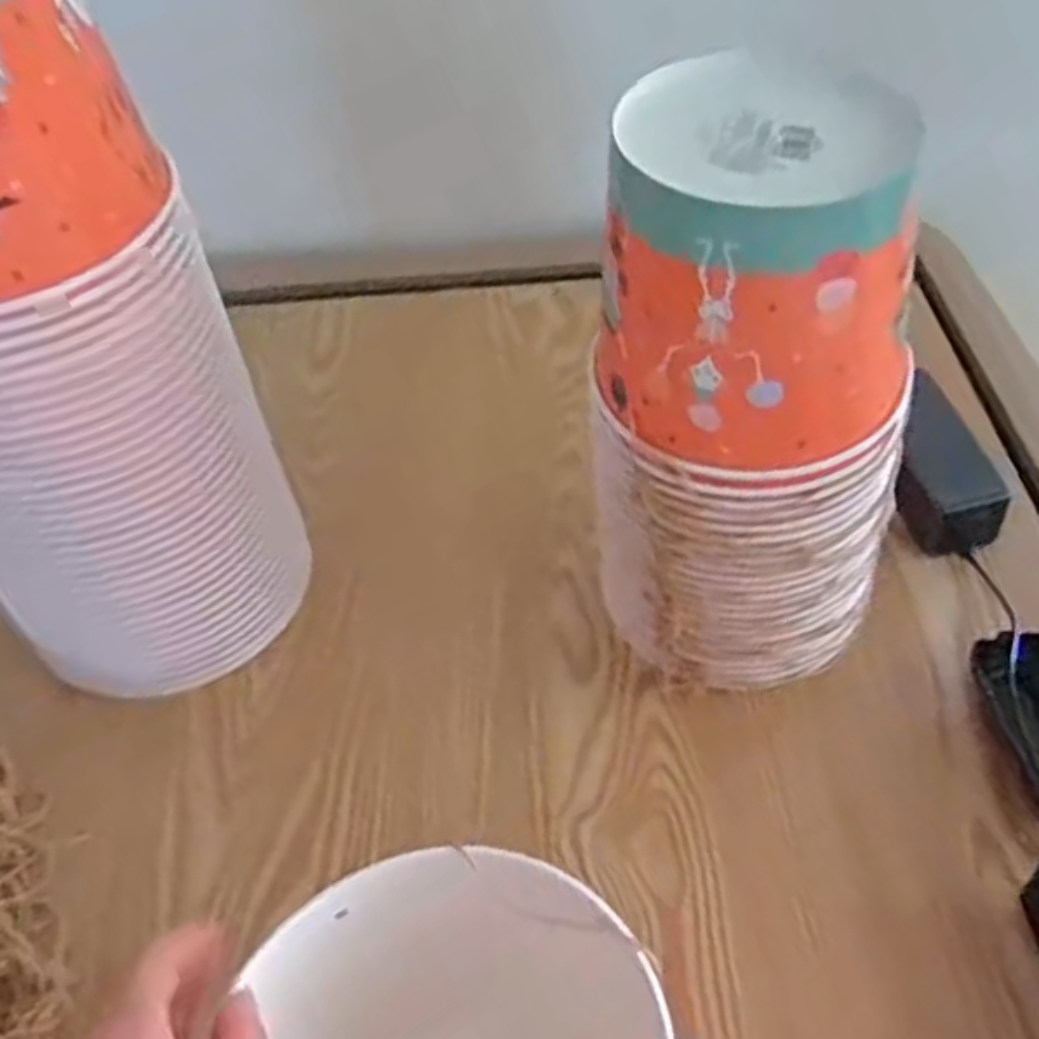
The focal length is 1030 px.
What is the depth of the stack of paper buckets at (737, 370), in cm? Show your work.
Opposite edges: (768, 55), (737, 688)
Physical size: about 32.4 cm
Size in the image = sqrt((768 - 737)^2 + (688 - 55)^2) = 634 px
Depth = focal length * physical size / size in the image = 1030 * 32.4 / 634 = 52.6 cm
